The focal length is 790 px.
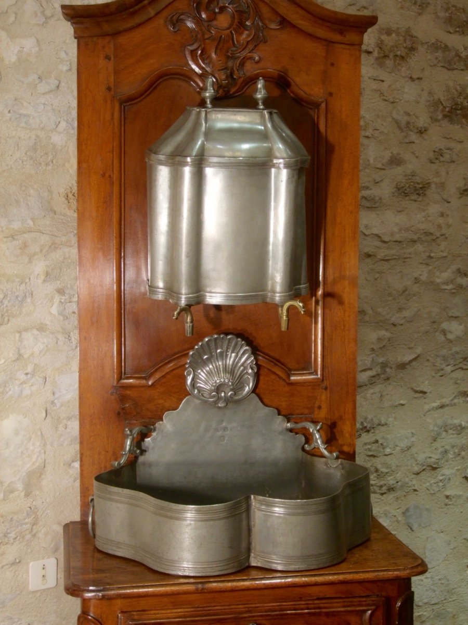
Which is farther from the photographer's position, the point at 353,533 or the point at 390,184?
the point at 390,184

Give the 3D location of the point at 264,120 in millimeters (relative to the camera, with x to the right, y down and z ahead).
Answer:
(67, -423, 1730)

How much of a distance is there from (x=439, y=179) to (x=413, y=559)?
1203 millimetres

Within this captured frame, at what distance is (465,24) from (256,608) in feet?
5.91

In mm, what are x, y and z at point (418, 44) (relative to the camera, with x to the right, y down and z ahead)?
(555, -803, 2359)

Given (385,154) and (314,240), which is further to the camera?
(385,154)

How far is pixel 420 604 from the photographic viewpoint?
2.52 metres

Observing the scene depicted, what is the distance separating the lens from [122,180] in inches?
73.2

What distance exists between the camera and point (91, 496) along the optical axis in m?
1.90

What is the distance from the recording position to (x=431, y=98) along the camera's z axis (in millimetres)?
2387

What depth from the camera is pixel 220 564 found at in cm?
164

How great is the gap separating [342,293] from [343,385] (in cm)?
23

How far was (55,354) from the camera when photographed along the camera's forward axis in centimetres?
210

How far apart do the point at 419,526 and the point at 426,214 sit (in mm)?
987

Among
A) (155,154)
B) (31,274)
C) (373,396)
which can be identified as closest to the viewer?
(155,154)

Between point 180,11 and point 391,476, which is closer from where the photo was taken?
point 180,11

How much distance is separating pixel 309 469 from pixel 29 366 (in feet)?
2.55

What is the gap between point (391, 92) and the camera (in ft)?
7.74

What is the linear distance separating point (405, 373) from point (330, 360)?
55 centimetres

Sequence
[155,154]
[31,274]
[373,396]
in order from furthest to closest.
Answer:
1. [373,396]
2. [31,274]
3. [155,154]

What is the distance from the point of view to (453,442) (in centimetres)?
251

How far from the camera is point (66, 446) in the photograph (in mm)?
2121

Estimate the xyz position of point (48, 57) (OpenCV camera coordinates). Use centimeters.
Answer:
(-48, -65, 202)
